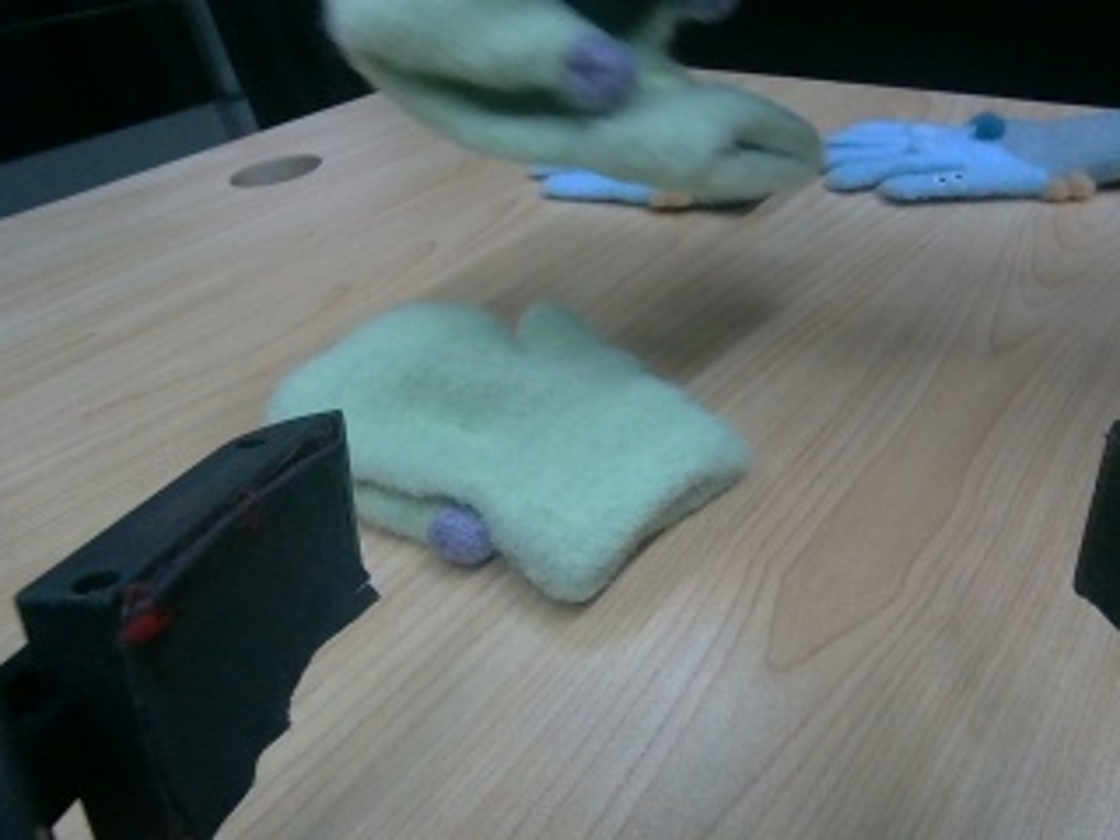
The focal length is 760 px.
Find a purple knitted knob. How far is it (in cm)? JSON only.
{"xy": [460, 537], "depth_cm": 16.7}
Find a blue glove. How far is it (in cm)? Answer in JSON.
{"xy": [988, 159], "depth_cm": 31.4}
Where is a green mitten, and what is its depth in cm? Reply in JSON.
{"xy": [530, 453], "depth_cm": 17.7}
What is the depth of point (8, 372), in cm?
26.8
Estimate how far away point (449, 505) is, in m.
0.174
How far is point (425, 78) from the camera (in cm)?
17.0
